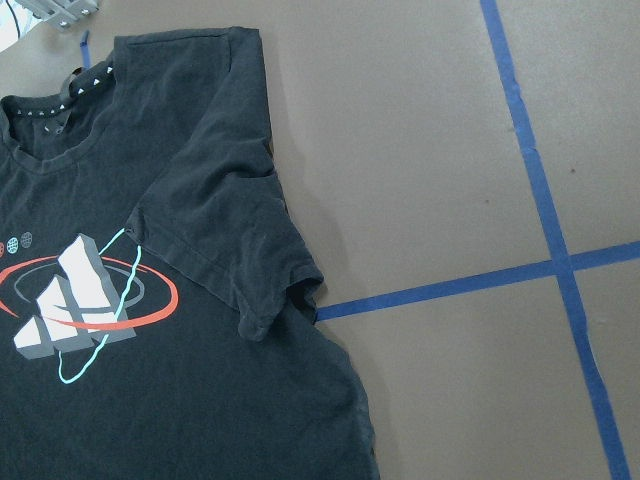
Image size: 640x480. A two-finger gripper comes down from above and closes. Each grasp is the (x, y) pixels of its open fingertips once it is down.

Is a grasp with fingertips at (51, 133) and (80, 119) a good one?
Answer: Yes

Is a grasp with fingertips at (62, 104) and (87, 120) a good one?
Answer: No

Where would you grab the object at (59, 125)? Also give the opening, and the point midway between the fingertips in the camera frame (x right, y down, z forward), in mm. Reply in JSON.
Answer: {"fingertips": [[46, 134], [85, 122]], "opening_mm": 59, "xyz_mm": [-273, -118, 494]}

